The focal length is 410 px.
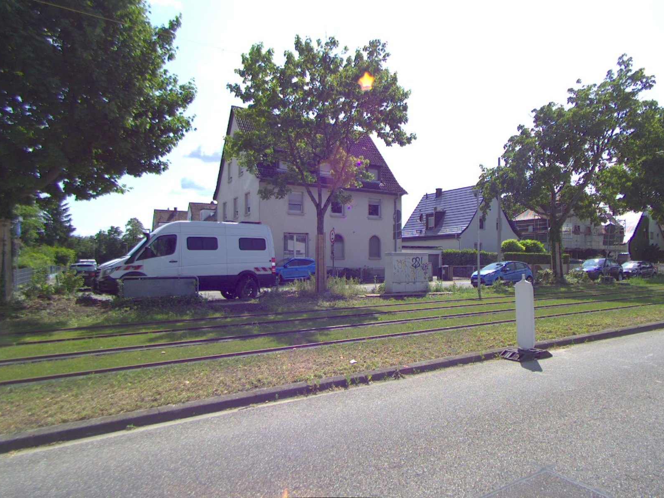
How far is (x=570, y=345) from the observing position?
24.5 feet

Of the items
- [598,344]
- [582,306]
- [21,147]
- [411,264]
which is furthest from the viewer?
[411,264]

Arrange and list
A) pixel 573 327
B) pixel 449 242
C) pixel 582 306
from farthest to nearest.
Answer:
pixel 449 242
pixel 582 306
pixel 573 327

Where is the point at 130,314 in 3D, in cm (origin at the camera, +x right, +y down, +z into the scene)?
(-550, 173, 1119)

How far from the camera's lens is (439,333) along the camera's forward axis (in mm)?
8646

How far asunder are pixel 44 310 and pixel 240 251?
5.93 m

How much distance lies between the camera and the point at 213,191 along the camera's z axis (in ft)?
115

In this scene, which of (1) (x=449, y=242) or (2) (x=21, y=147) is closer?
(2) (x=21, y=147)

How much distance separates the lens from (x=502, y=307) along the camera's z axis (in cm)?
1296

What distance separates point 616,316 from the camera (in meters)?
10.4

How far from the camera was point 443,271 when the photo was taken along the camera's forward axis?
3068 centimetres

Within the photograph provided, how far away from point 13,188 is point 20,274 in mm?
12554

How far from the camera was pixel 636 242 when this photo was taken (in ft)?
191

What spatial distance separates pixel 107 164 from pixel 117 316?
14.3ft

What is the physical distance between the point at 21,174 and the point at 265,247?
7.40 meters

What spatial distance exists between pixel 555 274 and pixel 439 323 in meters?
17.7

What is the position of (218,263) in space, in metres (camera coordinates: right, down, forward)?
(-3.90, 0.48, 14.16)

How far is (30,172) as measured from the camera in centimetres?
1094

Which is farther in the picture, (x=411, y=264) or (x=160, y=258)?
(x=411, y=264)

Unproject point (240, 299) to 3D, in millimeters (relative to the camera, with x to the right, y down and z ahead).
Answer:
(-3137, 1652, 14062)

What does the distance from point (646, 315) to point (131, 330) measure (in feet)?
42.1

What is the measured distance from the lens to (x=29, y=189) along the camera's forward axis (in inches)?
419

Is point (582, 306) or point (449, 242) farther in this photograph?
point (449, 242)
